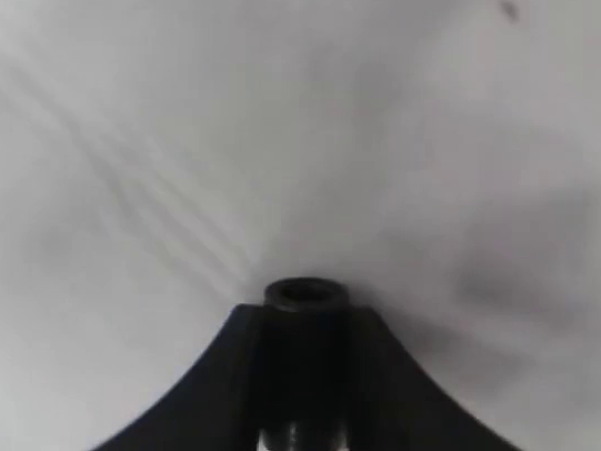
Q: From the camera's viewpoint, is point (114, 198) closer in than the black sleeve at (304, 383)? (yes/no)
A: no
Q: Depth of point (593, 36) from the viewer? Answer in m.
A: Estimated at 0.111 m.
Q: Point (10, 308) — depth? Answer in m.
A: Its depth is about 0.138 m.
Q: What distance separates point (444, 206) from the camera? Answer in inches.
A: 4.8 in from the camera.
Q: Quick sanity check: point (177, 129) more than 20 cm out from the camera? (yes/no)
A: no
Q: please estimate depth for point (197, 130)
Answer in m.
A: That's 0.123 m.
